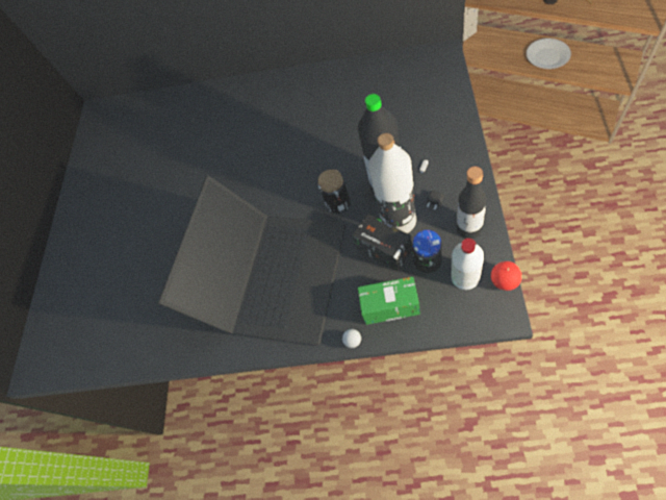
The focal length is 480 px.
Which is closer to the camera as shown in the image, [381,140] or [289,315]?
[381,140]

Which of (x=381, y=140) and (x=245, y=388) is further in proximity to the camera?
(x=245, y=388)

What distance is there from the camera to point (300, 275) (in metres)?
1.170

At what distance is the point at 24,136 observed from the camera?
136.2 cm

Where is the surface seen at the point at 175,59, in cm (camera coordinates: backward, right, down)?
(-149.9, -47.7, -57.8)

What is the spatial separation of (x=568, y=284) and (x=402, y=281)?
1032mm

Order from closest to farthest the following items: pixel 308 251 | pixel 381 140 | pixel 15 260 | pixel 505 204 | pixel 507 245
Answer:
pixel 381 140, pixel 507 245, pixel 308 251, pixel 15 260, pixel 505 204

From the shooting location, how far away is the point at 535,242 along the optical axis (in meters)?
1.860

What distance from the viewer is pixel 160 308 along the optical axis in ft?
4.004

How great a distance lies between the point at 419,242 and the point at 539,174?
1.217 meters

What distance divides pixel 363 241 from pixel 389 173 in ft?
0.653

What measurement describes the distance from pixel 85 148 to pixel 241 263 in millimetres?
724

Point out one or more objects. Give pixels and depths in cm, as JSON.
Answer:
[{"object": "box", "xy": [388, 300], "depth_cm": 103.0}, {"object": "bottle", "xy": [471, 205], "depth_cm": 100.8}, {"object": "jar", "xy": [427, 251], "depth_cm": 103.2}]

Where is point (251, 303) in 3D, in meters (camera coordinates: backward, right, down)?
(-1.162, -0.193, 0.128)

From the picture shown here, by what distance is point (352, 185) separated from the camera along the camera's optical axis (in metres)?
1.274

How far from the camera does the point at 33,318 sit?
1283 millimetres

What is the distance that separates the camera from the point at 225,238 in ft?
3.796

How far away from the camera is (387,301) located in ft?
3.379
